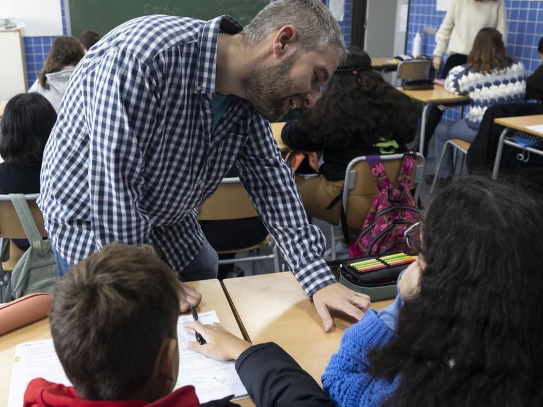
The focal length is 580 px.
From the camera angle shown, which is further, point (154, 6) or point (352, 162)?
point (154, 6)

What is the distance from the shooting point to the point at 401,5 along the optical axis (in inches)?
287

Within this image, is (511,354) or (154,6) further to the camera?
(154,6)

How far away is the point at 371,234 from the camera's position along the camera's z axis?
2.48m

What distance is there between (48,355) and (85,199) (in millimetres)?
332

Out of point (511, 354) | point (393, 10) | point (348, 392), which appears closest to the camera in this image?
point (511, 354)

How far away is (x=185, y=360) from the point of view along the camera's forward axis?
1.20 metres

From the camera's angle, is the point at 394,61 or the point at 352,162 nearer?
the point at 352,162

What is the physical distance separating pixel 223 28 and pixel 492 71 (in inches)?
138

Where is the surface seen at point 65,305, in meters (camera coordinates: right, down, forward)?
(-0.29, 0.14, 0.82)

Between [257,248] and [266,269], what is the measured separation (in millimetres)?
645

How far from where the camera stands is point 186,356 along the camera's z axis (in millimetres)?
1215

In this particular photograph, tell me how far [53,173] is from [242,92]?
1.49 ft

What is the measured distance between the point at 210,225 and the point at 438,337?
170cm

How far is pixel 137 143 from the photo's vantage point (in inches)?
46.7

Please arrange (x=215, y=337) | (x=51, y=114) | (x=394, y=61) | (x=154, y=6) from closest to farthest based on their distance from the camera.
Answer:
1. (x=215, y=337)
2. (x=51, y=114)
3. (x=154, y=6)
4. (x=394, y=61)

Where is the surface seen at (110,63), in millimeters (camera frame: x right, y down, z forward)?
(-316, -274, 1144)

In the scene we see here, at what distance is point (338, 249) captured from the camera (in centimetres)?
346

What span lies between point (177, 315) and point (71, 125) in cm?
55

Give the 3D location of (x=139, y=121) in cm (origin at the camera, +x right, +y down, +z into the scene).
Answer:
(-27, -17, 119)

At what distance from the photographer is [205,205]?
95.1 inches

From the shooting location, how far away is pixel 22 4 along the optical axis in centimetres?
621

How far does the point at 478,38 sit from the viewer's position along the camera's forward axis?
4.29 m
